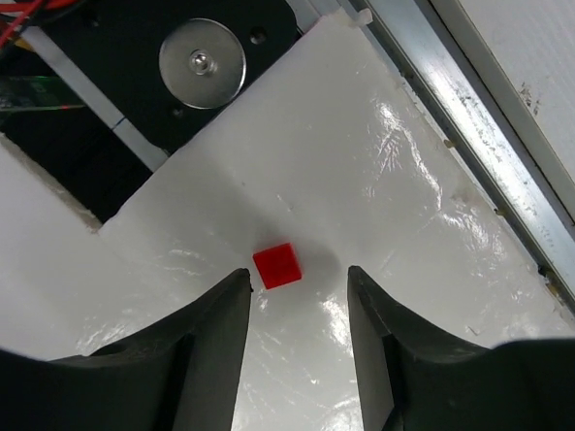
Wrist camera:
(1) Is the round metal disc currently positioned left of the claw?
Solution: Yes.
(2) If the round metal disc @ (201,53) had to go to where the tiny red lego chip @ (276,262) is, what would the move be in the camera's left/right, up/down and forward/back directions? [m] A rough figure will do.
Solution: 0.02 m to the right, 0.08 m down and 0.02 m forward.
